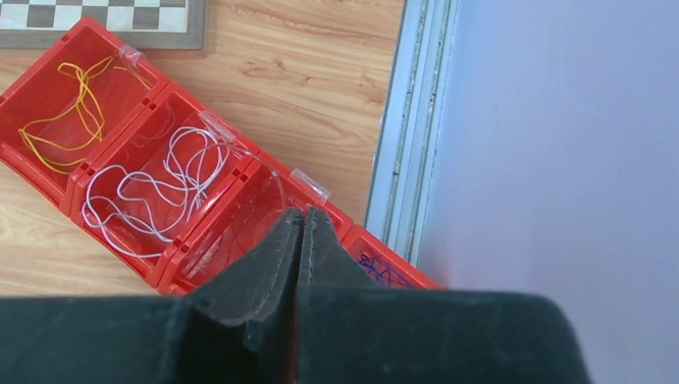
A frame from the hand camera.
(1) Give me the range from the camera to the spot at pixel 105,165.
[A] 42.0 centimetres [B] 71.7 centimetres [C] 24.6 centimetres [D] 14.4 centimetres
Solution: [A] 42.0 centimetres
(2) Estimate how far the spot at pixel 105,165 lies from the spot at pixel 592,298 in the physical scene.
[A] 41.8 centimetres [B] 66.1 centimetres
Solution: [A] 41.8 centimetres
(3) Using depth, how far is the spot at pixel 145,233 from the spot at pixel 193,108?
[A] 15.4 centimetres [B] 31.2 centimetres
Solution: [A] 15.4 centimetres
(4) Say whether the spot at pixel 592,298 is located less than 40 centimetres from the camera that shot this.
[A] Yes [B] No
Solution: [A] Yes
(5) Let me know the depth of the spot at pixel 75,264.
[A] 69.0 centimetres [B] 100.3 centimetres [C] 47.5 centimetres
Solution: [C] 47.5 centimetres
